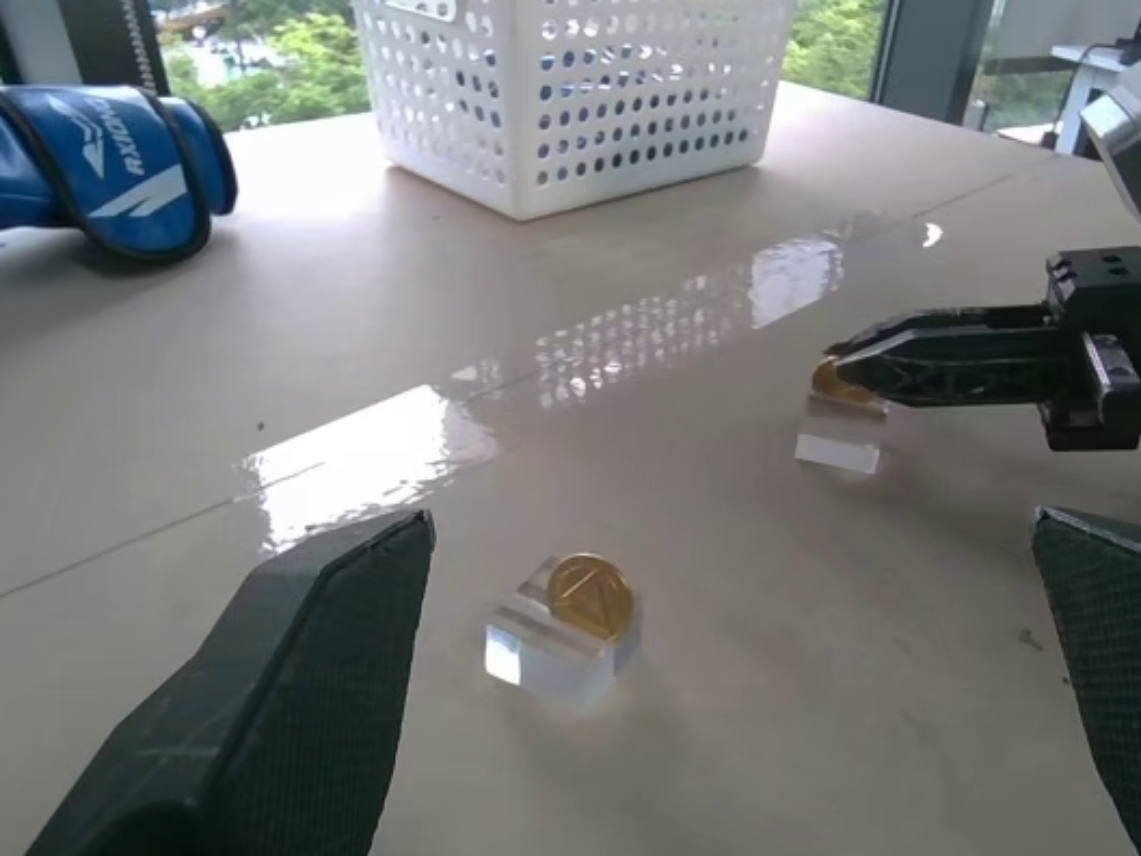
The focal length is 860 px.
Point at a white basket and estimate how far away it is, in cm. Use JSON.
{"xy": [571, 76], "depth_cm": 45.4}
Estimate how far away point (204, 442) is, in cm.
29.5
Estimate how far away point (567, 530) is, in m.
0.26
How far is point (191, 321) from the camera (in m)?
0.37
